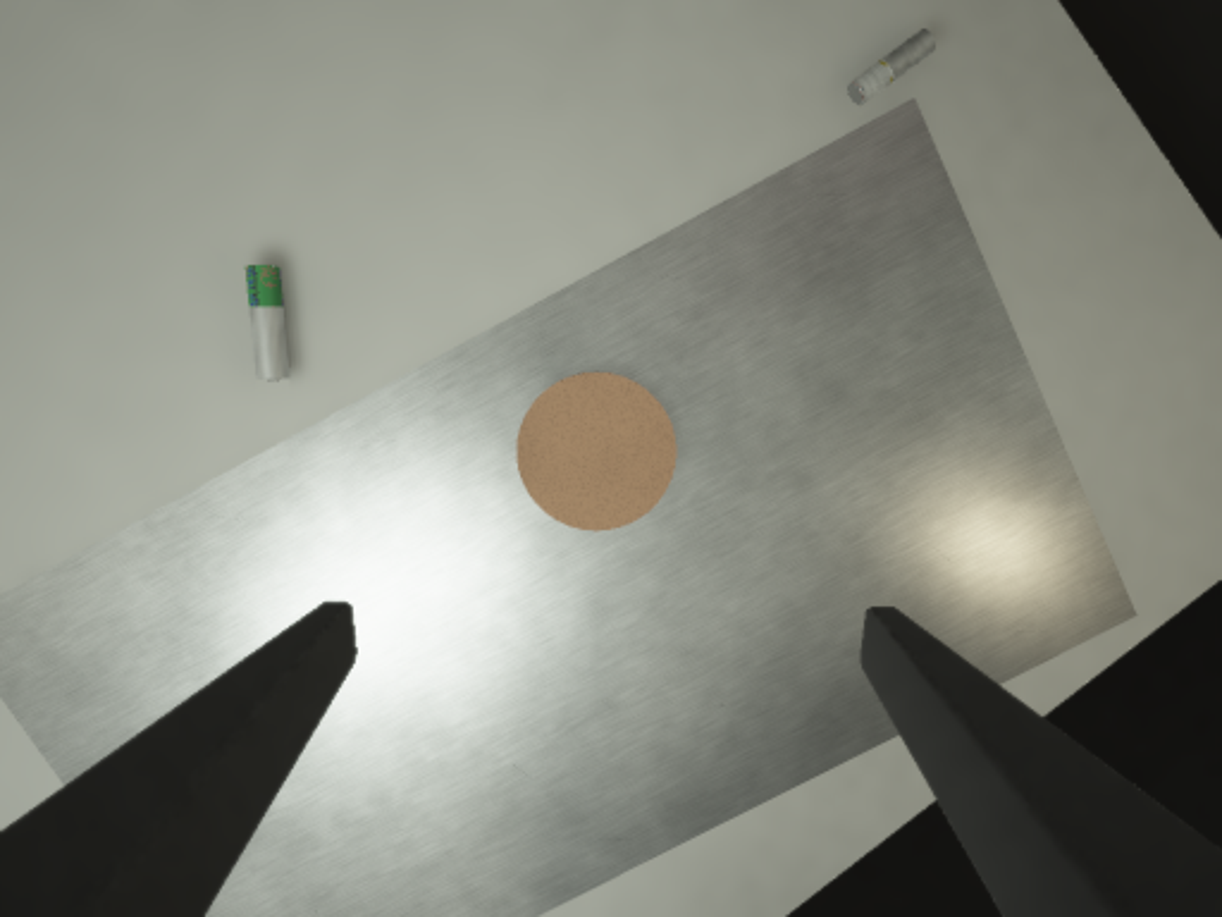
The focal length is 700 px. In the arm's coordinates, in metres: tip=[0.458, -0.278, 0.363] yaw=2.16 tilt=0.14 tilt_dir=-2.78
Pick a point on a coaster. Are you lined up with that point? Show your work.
Coaster: pixel (595, 452)
Going straight down, the gripper lands at: (596, 444)
Error right in the picture ≈ -0.001 m
Error up in the picture ≈ -0.004 m
Picture right, in the arm's axes = (cos(yaw), sin(yaw)) = (cos(2.16), sin(2.16)) = (-0.556, 0.831)
Picture up, in the arm's axes = (-sin(yaw), cos(yaw)) = (-0.831, -0.556)
Move = error right × picture right + error up × picture up = -0.001 × (-0.556, 0.831) + (-0.004) × (-0.831, -0.556) = (0.004, 0.001) m
Goal = tip + move = (0.458, -0.278) + (0.004, 0.001) = (0.462, -0.277) m
Distance to move = √(0.004² + 0.001²) = 0.004 m
Lined up (within 0.02 m)? 0.004 < 0.02, so yes
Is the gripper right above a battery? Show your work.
Battery: pixel (268, 323)
Going straight down, the gripper lands at: (596, 444)
Error right in the picture ≈ -0.189 m
Error up in the picture ≈ 0.071 m
Picture right, in the arm's axes = (cos(yaw), sin(yaw)) = (cos(2.16), sin(2.16)) = (-0.556, 0.831)
Picture up, in the arm's axes = (-sin(yaw), cos(yaw)) = (-0.831, -0.556)
Move = error right × picture right + error up × picture up = -0.189 × (-0.556, 0.831) + 0.071 × (-0.831, -0.556) = (0.046, -0.197) m
Goal = tip + move = (0.458, -0.278) + (0.046, -0.197) = (0.504, -0.475) m
Distance to move = √(0.046² + (-0.197)²) = 0.202 m
Lined up (within 0.02 m)? 0.202 ≥ 0.02, so no
